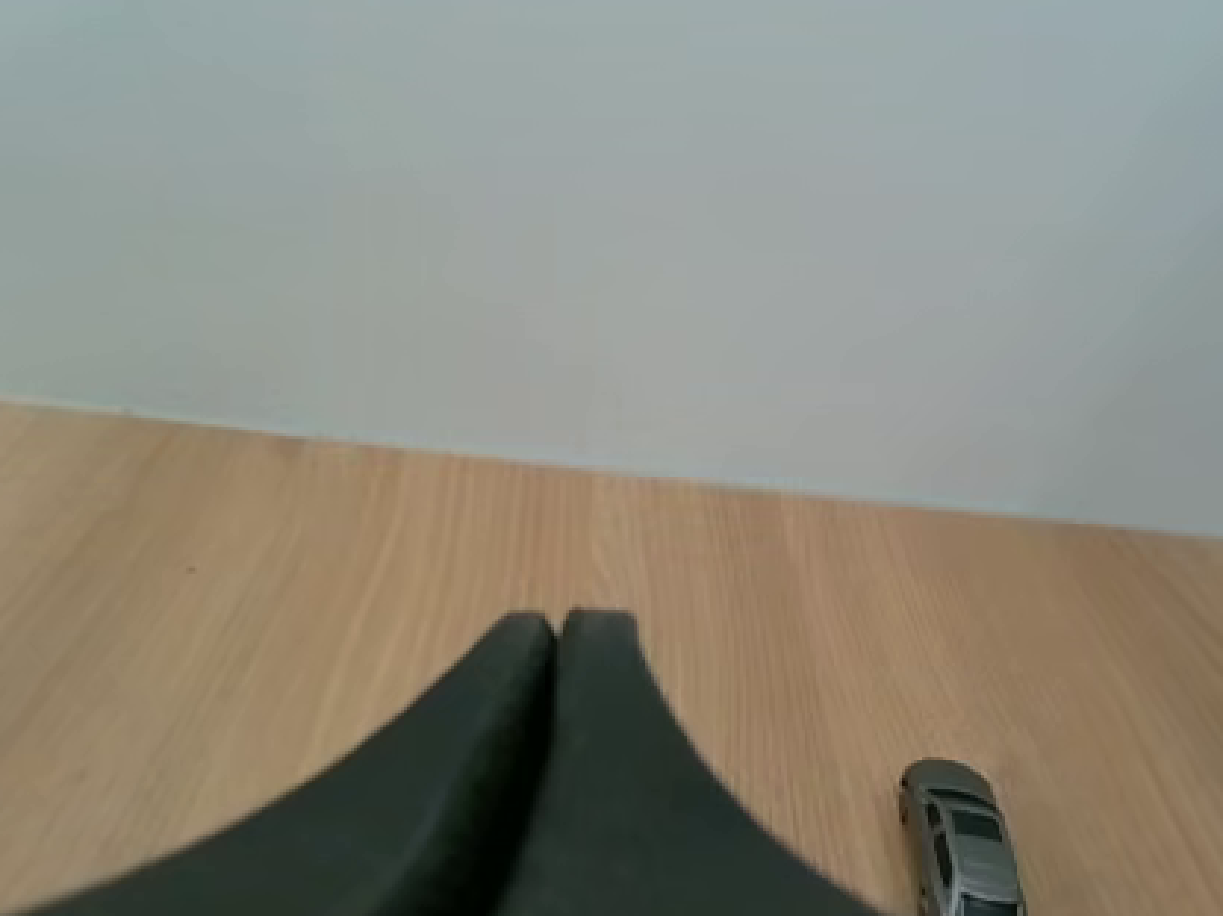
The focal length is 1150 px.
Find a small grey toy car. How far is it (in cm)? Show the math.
Location: (965, 861)
Endpoints: (918, 875), (1016, 857)
Span in the image = sqrt((1016 - 918)**2 + (875 - 857)**2) = 100 px
True span ~ 2.7 cm
Depth = focal length * true span / span in the image = 1150 * 2.7 / 100 = 31.1 cm
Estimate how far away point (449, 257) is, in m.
0.465
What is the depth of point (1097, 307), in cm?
49.2
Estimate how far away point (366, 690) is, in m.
0.358
